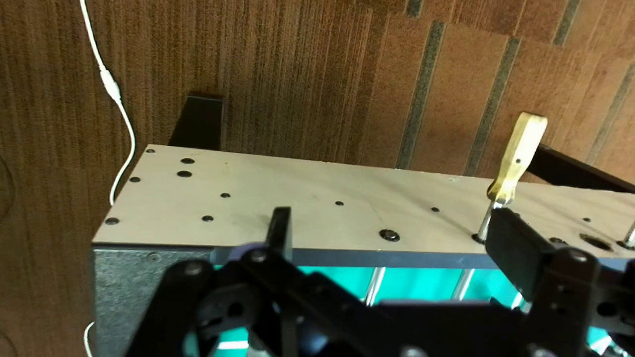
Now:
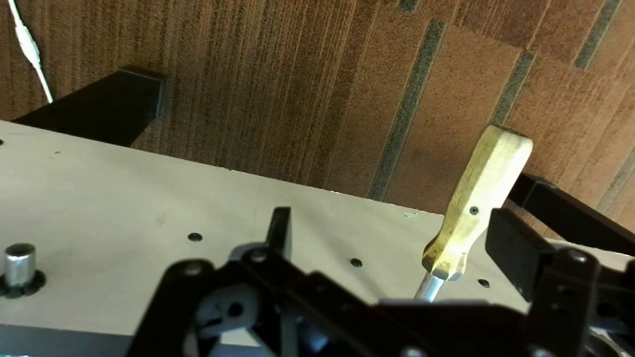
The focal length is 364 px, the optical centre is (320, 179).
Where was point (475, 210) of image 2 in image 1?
[519, 160]
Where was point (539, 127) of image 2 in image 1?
[530, 99]
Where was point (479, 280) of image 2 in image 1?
hidden
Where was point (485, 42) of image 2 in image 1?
[478, 34]
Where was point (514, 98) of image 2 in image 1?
[507, 77]
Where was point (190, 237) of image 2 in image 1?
[337, 203]
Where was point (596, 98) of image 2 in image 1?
[574, 69]
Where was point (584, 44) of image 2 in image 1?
[559, 25]
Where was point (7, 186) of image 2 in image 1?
[225, 185]
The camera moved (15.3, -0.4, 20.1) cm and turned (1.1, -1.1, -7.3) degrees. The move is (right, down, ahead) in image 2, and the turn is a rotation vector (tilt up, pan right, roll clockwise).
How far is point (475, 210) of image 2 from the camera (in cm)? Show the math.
In image 1: (519, 160)
Lens distortion: small
With the camera's turn undone = (519, 160) rotated by (-1.1, 1.1, 7.3) degrees = (528, 193)
Disparity in x = 528 - 475 = 53 px
Pixels from centre = 528 - 320 = 208 px
Depth = (focal length * move right - pixels from centre * move ahead) / disparity = (364 * 15.3 - 208 * 20.1) / 53 = (5569.2 - 4180.8) / 53 = 1388.4 / 53 = 26.2 cm
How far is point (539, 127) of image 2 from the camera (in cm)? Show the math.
In image 1: (530, 99)
Lens distortion: small
With the camera's turn undone = (530, 99) rotated by (-1.1, 1.1, 7.3) degrees = (547, 133)
Disparity in x = 547 - 539 = 8 px, too small to triangulate
Depth ≈ 122.9 cm
